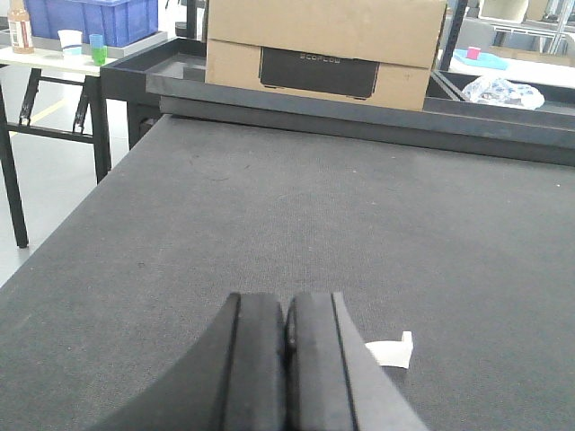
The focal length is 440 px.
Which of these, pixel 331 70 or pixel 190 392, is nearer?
pixel 190 392

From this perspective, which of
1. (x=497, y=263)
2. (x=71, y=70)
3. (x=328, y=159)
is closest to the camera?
(x=497, y=263)

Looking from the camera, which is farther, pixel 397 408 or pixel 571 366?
pixel 571 366

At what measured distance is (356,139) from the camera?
0.964m

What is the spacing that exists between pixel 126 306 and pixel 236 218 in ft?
0.706

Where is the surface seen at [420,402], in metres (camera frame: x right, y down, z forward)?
(0.126, 0.183, 0.396)

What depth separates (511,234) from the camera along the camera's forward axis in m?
0.678

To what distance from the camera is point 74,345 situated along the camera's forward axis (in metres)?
0.413

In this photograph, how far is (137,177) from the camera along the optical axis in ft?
2.349

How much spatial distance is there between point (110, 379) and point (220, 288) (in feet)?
0.493

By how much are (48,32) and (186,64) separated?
46.1 cm

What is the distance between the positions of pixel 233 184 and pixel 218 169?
0.059 m

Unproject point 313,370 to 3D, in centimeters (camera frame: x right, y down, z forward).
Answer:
(0.7, 3.1, 8.0)

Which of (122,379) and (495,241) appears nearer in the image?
(122,379)

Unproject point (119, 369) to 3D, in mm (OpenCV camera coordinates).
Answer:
(-138, 153, 395)

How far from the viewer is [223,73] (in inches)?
37.16

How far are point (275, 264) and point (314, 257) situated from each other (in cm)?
5.4

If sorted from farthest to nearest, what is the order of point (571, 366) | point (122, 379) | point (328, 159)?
1. point (328, 159)
2. point (571, 366)
3. point (122, 379)

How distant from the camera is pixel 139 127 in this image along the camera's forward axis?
1492 millimetres

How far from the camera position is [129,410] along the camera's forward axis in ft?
0.228

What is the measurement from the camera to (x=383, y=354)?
420mm

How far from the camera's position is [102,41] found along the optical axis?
1.389 m

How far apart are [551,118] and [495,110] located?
14.4 cm
